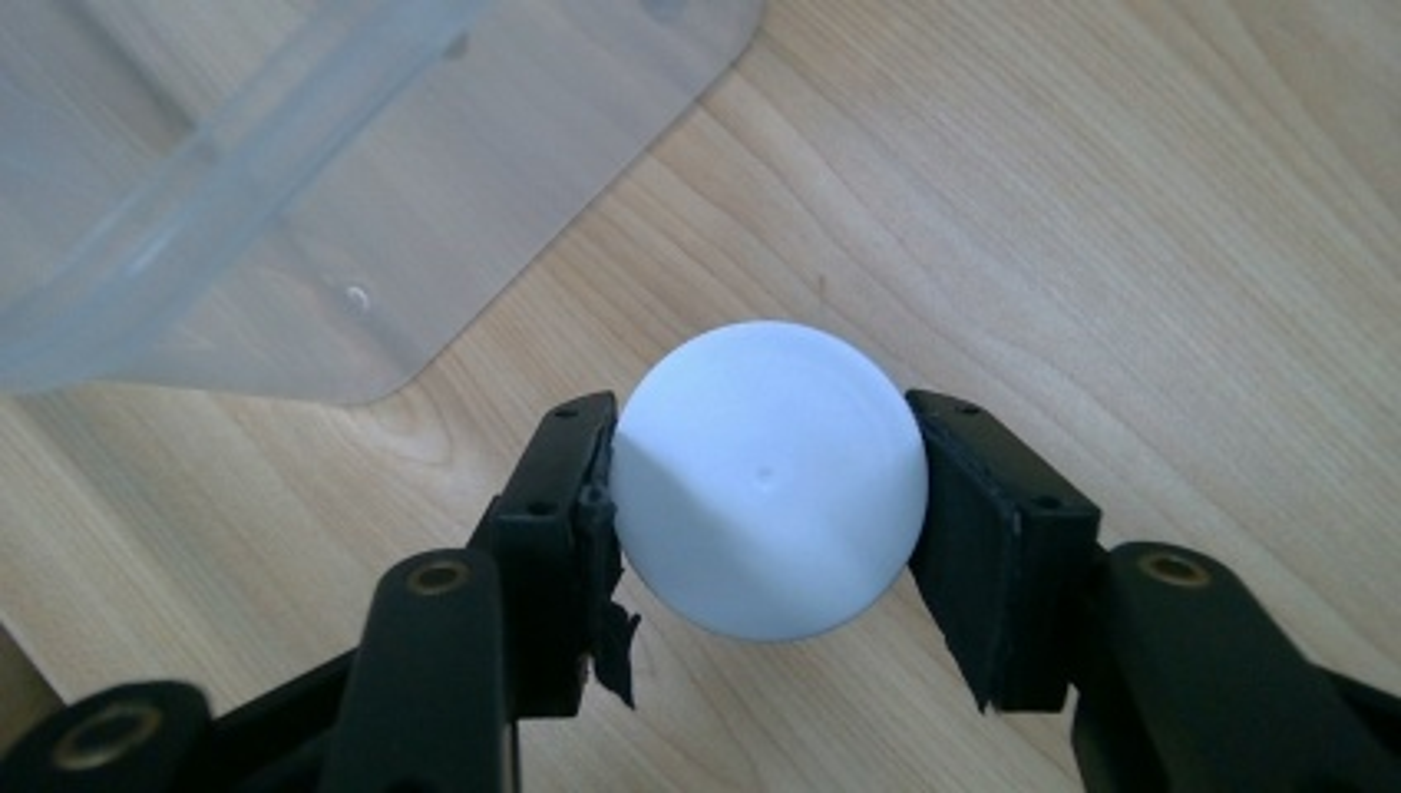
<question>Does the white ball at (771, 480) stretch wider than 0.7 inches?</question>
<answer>Yes</answer>
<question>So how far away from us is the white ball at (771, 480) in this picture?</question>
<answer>About 7.9 centimetres.</answer>
